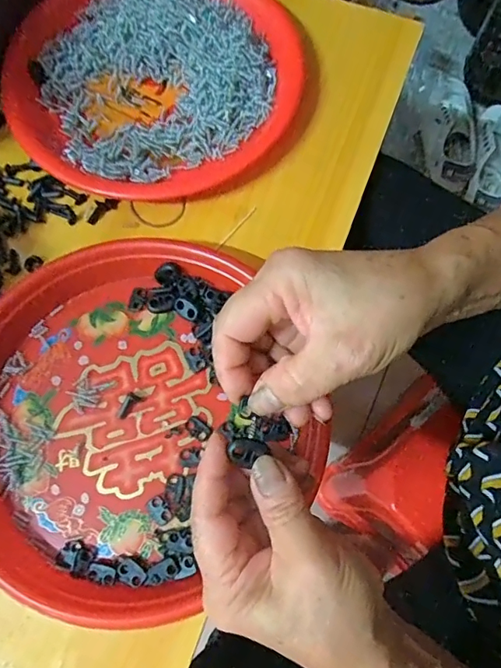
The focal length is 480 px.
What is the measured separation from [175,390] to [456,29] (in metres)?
1.171

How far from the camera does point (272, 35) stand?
40.7 centimetres

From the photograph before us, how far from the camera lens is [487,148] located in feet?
2.830

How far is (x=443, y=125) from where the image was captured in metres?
0.885

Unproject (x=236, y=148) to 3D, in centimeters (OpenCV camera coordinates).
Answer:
(-1.1, -14.4, 38.5)

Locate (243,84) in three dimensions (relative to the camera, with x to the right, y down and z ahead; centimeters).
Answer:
(-0.5, -19.3, 38.8)

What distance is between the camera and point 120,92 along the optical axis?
1.336 feet

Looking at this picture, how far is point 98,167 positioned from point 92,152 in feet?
0.058

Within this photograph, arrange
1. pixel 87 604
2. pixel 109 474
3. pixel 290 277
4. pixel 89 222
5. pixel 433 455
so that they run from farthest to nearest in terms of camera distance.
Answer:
pixel 433 455, pixel 89 222, pixel 109 474, pixel 87 604, pixel 290 277

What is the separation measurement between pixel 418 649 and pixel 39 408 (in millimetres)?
270

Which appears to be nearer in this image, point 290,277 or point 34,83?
point 290,277

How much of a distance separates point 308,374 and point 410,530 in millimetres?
374

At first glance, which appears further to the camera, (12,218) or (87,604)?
(12,218)

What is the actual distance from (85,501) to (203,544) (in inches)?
5.03

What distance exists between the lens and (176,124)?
1.278 feet

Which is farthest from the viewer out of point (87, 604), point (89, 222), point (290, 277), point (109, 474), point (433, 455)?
point (433, 455)

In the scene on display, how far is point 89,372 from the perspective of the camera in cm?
33.3

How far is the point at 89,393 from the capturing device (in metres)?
0.328

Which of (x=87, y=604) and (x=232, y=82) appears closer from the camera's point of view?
(x=87, y=604)

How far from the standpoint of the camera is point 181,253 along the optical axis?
33.6cm

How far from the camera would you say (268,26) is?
412 millimetres

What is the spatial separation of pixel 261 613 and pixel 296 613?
0.015 metres

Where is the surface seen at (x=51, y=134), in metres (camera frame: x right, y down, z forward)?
(-0.154, -0.154, 0.391)
